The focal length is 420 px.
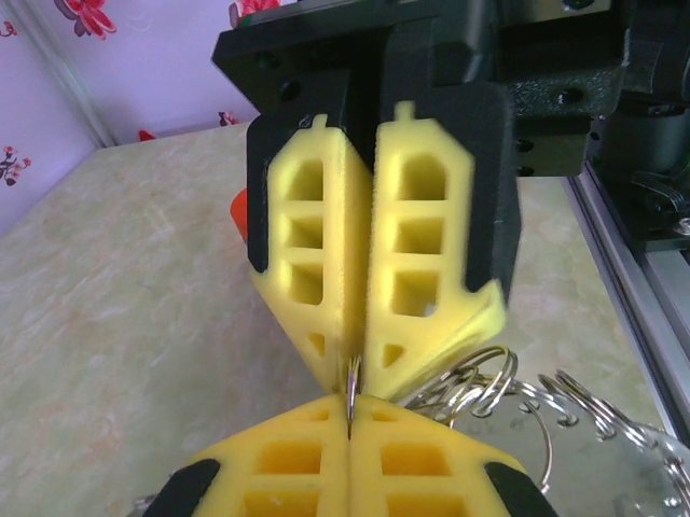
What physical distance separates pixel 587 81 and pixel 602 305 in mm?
226

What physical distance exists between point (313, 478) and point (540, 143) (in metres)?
0.11

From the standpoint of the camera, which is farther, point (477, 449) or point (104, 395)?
point (104, 395)

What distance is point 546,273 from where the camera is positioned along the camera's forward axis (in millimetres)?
312

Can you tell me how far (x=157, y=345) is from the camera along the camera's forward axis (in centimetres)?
35.2

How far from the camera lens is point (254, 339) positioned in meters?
0.33

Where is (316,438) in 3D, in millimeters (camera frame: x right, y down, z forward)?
(-5, 30, 71)

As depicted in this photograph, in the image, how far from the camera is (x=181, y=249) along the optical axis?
45.2 centimetres

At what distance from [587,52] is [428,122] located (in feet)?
0.15

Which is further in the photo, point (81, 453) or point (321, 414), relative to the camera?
point (81, 453)

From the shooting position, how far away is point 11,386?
35.6cm

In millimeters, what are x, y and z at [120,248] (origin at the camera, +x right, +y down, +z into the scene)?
(-257, -11, 482)

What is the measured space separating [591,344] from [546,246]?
0.09m

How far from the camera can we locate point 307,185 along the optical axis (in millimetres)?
105

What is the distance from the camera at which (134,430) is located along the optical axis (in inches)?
11.63

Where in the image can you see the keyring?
(352, 390)

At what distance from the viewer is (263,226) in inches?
4.04

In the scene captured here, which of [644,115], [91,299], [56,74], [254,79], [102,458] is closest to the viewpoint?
[254,79]
